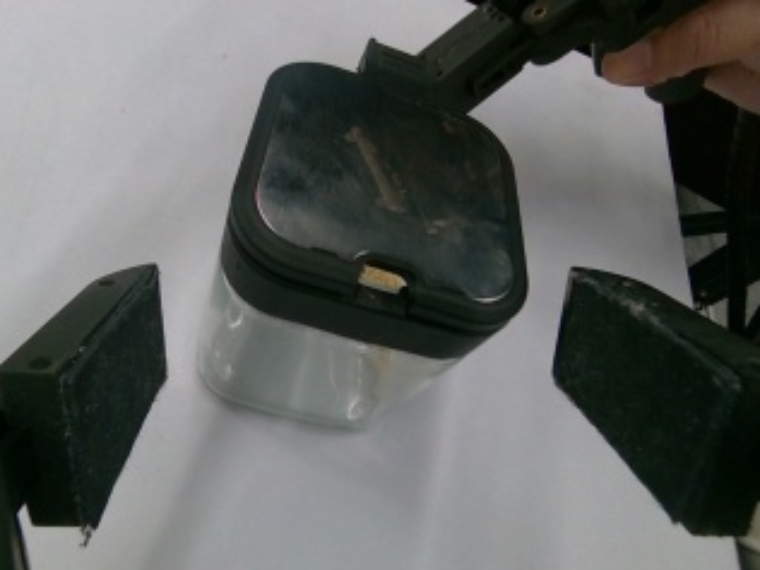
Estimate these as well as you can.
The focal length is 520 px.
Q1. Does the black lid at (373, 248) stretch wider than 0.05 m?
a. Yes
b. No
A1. a

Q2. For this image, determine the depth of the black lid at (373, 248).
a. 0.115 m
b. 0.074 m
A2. a

